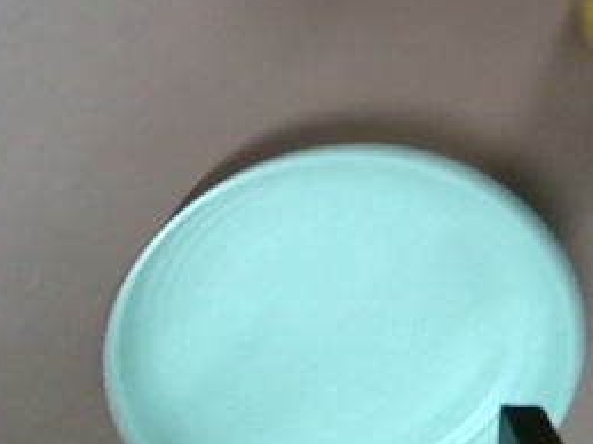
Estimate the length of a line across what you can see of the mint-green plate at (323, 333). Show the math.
Real span ~ 19.9 cm
Opposite edges: (106, 347), (582, 347)
Apparent span = 582 - 106 = 476 px
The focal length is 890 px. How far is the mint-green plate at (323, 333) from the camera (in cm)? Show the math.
Depth = focal length * real span / apparent span = 890 * 19.9 / 476 = 37.2 cm
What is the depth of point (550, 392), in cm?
38.4
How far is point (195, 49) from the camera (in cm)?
35.0
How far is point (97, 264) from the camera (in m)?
0.381
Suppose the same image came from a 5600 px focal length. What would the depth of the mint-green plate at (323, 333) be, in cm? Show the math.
Depth = focal length * real span / apparent span = 5600 * 19.9 / 476 = 234.1 cm
